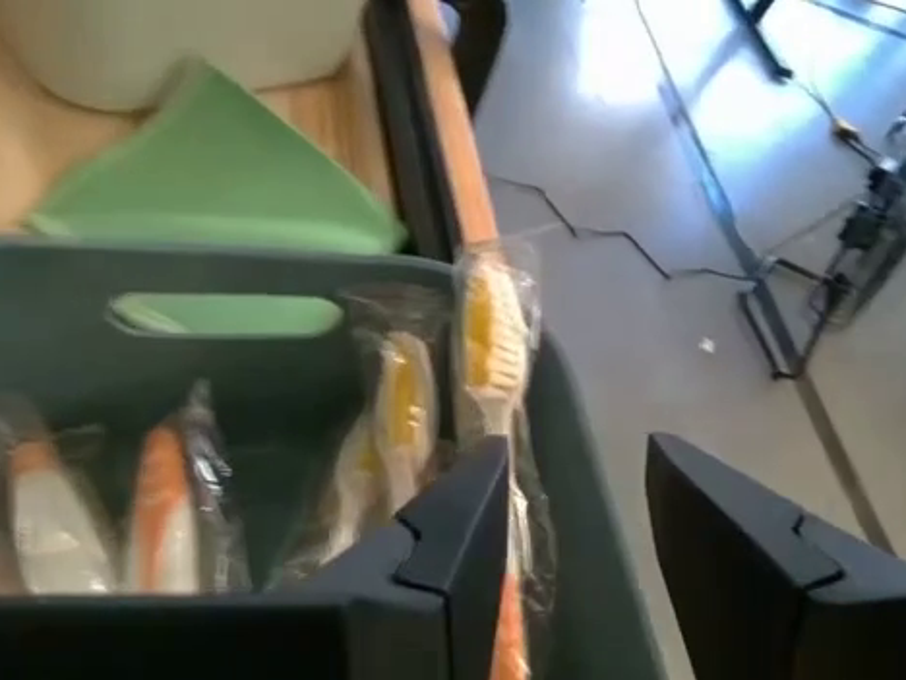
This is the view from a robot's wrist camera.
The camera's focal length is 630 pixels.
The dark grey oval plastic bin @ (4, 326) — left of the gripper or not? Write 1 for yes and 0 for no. 1
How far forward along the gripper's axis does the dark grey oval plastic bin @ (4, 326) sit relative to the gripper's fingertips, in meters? 0.017 m
